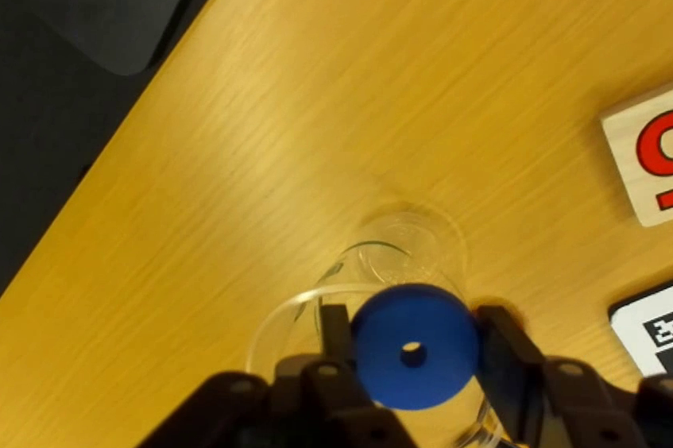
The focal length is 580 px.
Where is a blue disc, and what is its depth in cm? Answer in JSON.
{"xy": [414, 326], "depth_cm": 16.7}
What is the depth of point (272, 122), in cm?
29.1
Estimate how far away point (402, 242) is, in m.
0.29
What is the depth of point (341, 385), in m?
0.12
